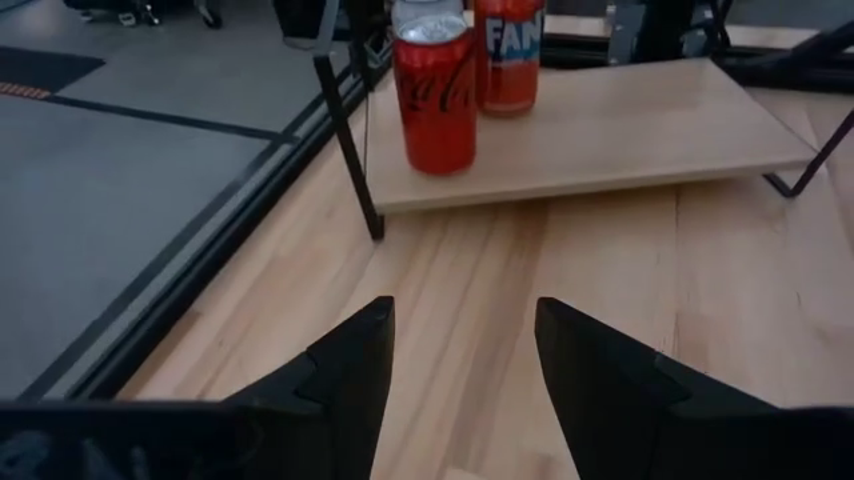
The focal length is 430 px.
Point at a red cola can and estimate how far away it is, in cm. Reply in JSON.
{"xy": [434, 40], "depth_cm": 30.8}
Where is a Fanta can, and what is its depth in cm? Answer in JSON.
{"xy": [517, 74], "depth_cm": 41.3}
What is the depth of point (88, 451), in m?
0.035
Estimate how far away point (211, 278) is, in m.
0.393
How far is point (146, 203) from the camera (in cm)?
187.7
